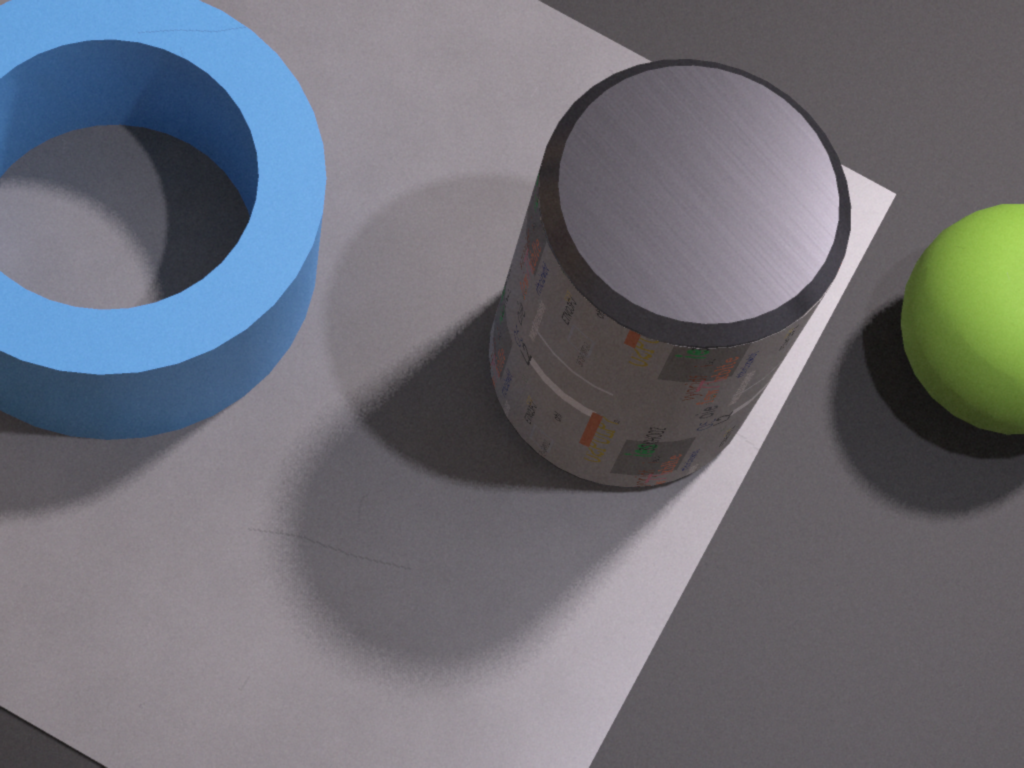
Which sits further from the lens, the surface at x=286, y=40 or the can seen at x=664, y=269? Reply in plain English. Farther: the surface at x=286, y=40
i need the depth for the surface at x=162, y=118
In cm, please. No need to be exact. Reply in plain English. It's about 63 centimetres away.
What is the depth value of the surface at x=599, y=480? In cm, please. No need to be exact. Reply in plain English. The surface at x=599, y=480 sits about 61 centimetres away.
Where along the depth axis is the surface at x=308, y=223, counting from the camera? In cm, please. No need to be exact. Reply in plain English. Looks like 58 centimetres.
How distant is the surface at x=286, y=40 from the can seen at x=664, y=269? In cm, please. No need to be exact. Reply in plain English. It's about 18 centimetres.
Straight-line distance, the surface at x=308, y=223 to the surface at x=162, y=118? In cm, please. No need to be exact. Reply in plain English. I'd say 7 centimetres.
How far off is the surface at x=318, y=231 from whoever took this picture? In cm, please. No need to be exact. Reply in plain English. The surface at x=318, y=231 sits about 59 centimetres away.
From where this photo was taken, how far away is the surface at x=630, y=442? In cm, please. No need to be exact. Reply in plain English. Roughly 58 centimetres.
